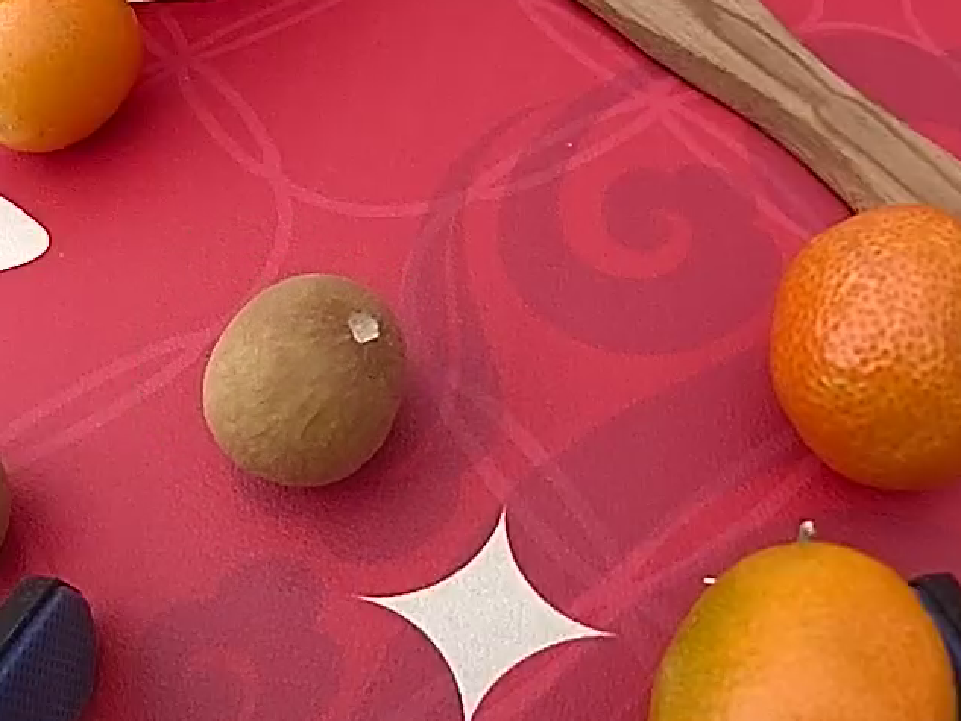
### From the viewpoint of someone standing in front of the camera but facing toward the lens, on which side, right or left, does the orange kumquat located at (800, 715) sit relative to the longan located at (304, 381)?
left

### If y grows downward from the top of the photo, does the longan located at (304, 381) have a smaller y than the orange kumquat located at (800, 715)?
yes

### Suppose the arm on whichever side of the frame is closer handles the longan located at (304, 381). Is that the right-side arm?
no

### Suppose the photo is turned upside down. Does the orange kumquat located at (800, 715) end up nearer the bottom than the longan located at (304, 381)?
no

### Panning which way, right or left, would be a mistake if you want the orange kumquat located at (800, 715) centred in the shot?
left

